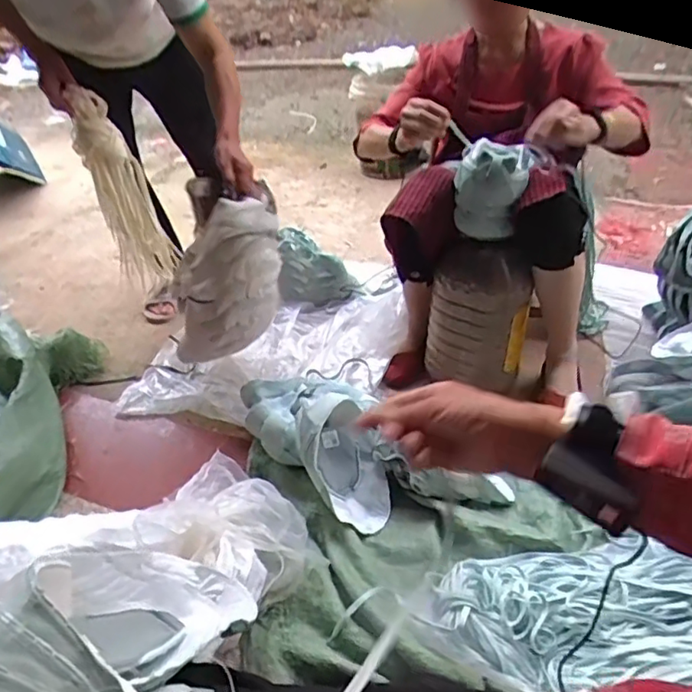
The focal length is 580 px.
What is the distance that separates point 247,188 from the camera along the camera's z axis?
1.16 metres

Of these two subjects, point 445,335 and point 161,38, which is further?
point 161,38

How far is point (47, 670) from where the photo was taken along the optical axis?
37.2 cm

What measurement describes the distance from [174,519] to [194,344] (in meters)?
0.49

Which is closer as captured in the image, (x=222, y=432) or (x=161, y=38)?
(x=222, y=432)

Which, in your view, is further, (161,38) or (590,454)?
(161,38)

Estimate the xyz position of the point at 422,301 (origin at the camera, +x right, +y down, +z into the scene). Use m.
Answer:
(0.165, -0.094, 1.237)

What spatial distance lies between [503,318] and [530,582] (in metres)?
0.53

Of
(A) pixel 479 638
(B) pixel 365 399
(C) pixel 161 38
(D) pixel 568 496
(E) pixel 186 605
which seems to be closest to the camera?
(D) pixel 568 496

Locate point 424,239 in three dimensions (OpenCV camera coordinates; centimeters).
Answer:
(14.9, -20.1, 109.6)

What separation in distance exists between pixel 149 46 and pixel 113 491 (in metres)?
1.09

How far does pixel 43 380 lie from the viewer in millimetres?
1147

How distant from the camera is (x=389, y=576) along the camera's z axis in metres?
0.86

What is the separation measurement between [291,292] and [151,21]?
2.424 feet

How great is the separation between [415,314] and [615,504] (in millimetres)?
891

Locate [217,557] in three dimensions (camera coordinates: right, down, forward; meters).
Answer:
(-0.164, 0.270, 0.739)

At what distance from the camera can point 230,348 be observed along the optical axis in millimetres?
1162

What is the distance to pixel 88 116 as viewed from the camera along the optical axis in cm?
139.7

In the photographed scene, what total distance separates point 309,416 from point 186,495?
22.3 centimetres

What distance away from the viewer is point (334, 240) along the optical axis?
2023mm

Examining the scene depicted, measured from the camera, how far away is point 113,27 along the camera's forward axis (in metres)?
1.29

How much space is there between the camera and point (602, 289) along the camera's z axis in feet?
5.46

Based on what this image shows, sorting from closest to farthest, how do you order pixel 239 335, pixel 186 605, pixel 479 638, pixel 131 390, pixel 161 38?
pixel 186 605 → pixel 479 638 → pixel 239 335 → pixel 131 390 → pixel 161 38
